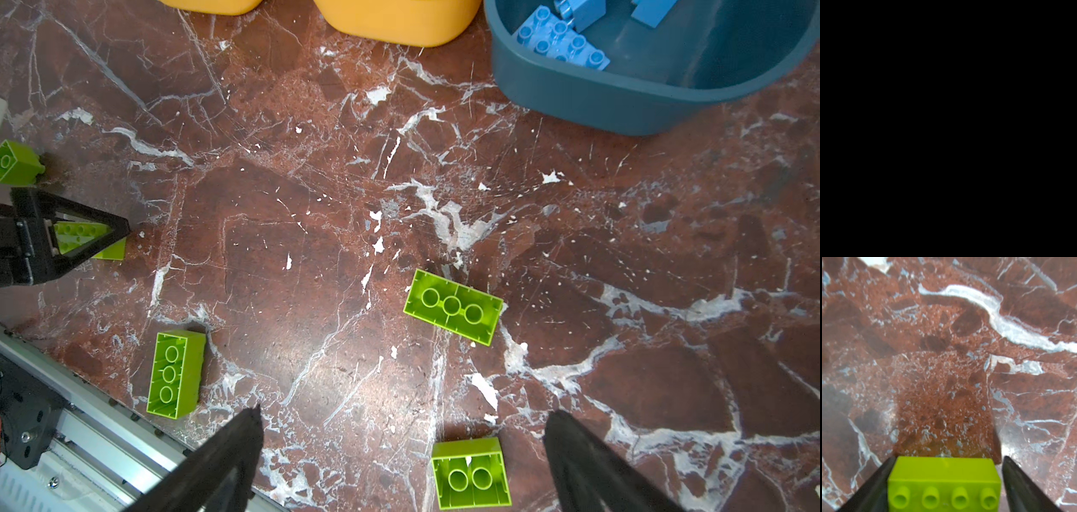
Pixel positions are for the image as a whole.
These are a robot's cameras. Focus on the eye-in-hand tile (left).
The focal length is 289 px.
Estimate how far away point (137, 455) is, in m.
0.273
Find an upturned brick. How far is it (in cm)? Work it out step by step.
Location: (470, 474)
Edges: (435, 476), (506, 470)
Span in pixels = sqrt((506 - 435)^2 + (476 - 470)^2) = 71 px
Real span: about 4.9 cm
Distance = focal length * real span / span in pixels = 289 * 4.9 / 71 = 19.9 cm
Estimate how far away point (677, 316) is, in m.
0.197
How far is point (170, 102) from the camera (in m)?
0.295
